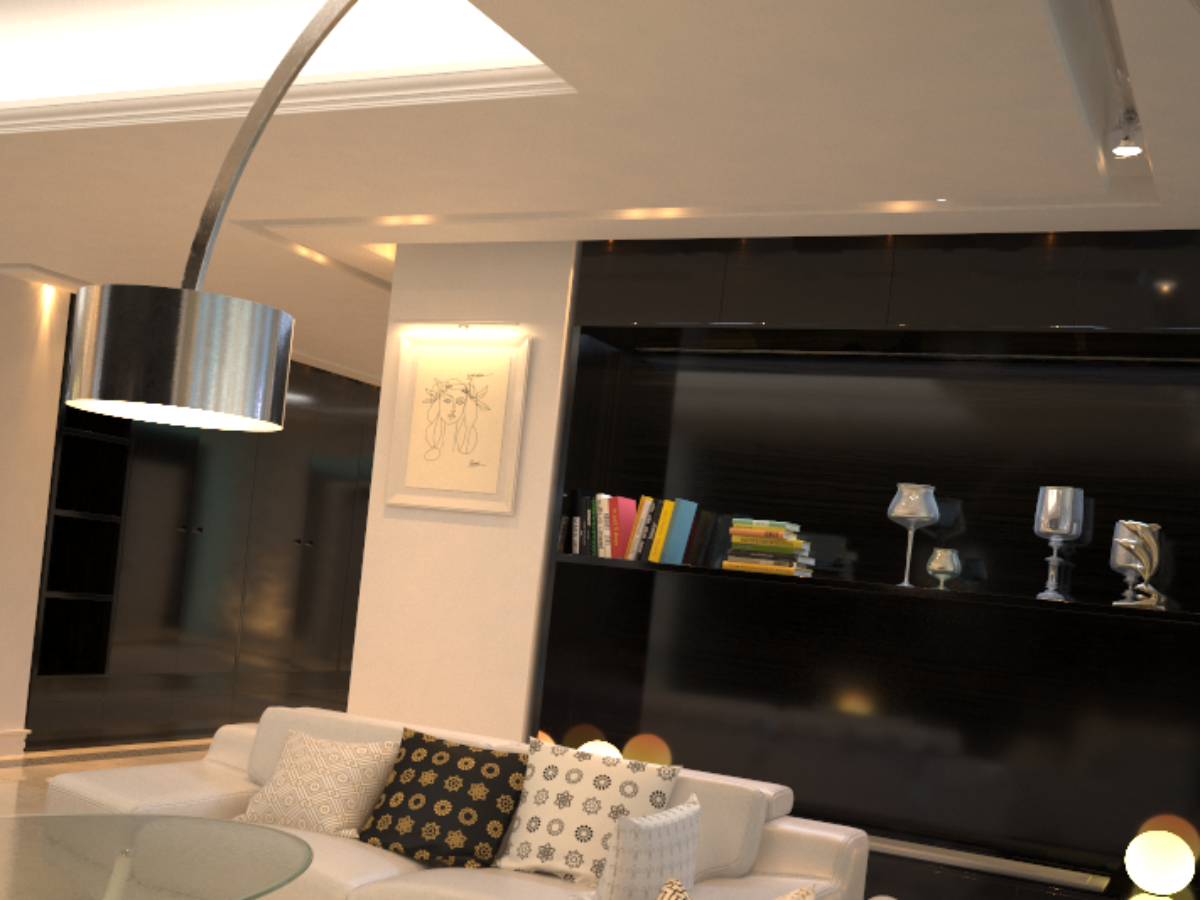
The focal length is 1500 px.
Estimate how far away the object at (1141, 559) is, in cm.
504.6
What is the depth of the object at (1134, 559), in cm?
528.2
